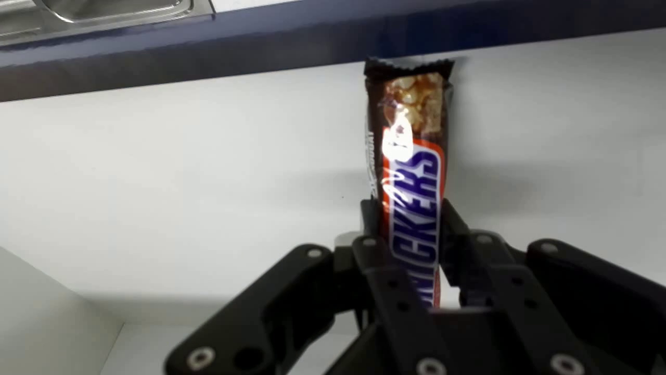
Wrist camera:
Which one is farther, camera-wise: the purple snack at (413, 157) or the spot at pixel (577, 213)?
the spot at pixel (577, 213)
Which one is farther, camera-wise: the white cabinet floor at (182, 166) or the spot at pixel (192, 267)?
the spot at pixel (192, 267)
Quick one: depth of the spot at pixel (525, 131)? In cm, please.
about 17.7 centimetres
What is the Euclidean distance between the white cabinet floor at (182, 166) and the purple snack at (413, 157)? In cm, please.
about 14.8 centimetres
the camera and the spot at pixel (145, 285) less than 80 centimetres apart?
yes
